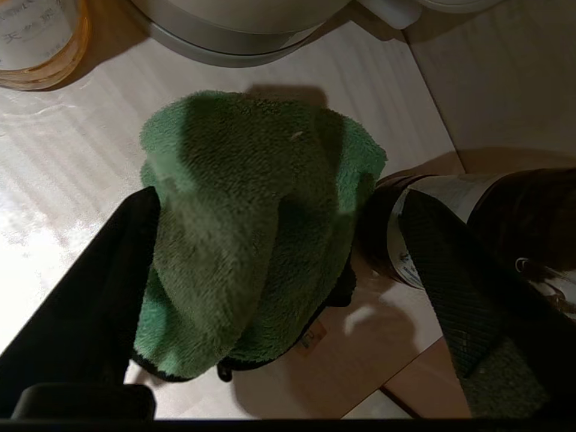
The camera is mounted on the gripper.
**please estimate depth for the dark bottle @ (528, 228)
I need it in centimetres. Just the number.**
13.7

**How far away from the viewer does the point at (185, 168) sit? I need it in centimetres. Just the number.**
13.4

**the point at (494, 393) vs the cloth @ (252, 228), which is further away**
cloth @ (252, 228)

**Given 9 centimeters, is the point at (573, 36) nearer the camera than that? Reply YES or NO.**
NO.

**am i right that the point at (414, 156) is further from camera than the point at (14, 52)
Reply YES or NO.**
YES.

